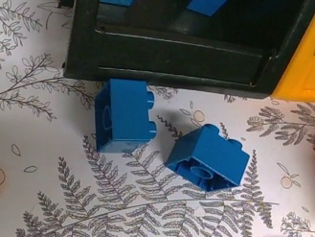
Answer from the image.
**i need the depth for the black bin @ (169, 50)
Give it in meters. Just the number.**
0.19

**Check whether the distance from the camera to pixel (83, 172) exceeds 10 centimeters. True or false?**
true

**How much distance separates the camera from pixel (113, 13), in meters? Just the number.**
0.23

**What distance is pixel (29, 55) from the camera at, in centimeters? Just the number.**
20

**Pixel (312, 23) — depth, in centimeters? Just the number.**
20

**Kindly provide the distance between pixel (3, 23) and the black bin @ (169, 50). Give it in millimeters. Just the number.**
93

